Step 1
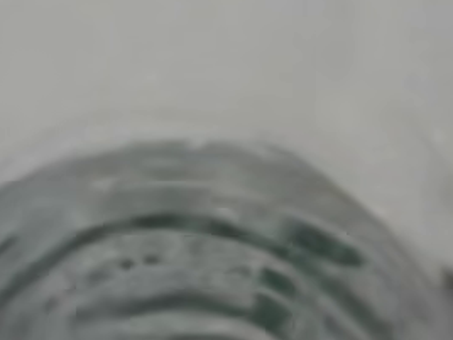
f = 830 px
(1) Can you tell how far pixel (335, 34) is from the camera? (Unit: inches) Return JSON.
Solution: {"estimate_in": 11.1}
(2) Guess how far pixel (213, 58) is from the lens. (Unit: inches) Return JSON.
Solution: {"estimate_in": 10.7}
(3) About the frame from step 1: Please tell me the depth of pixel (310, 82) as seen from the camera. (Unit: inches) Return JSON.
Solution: {"estimate_in": 10.3}
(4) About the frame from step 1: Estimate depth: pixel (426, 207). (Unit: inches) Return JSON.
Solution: {"estimate_in": 8.5}
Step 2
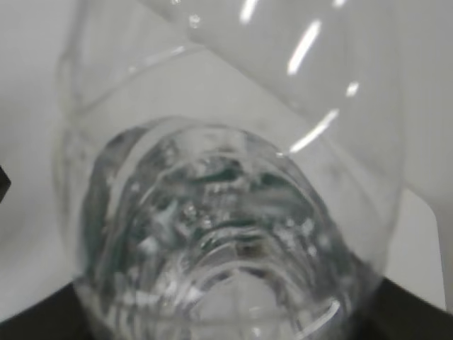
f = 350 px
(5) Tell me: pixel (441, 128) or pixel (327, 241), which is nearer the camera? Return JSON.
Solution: {"estimate": "pixel (327, 241)"}
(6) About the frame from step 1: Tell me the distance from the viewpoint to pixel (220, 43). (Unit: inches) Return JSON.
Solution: {"estimate_in": 10.9}
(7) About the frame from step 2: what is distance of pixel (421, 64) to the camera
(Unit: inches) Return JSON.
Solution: {"estimate_in": 17.7}
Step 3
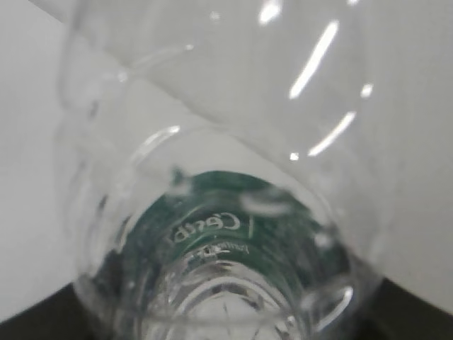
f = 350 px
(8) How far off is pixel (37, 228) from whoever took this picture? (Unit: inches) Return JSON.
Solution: {"estimate_in": 12.2}
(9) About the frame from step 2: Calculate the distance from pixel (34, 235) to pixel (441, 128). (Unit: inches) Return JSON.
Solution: {"estimate_in": 19.9}
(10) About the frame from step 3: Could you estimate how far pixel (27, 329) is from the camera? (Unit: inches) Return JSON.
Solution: {"estimate_in": 2.4}
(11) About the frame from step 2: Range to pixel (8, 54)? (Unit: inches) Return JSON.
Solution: {"estimate_in": 14.4}
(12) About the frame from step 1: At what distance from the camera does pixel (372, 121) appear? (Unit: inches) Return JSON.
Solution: {"estimate_in": 9.7}
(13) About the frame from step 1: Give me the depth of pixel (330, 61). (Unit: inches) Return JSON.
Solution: {"estimate_in": 10.6}
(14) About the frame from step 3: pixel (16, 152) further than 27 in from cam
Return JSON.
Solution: {"estimate": false}
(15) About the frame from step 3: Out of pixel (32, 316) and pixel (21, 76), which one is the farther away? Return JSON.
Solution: {"estimate": "pixel (21, 76)"}
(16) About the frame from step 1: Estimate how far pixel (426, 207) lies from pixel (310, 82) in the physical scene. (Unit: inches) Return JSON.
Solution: {"estimate_in": 2.5}
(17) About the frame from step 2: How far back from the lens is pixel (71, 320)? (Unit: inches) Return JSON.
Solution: {"estimate_in": 2.5}
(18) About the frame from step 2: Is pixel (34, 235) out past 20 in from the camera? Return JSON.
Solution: {"estimate": false}
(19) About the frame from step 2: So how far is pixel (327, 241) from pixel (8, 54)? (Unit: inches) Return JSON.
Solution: {"estimate_in": 15.4}
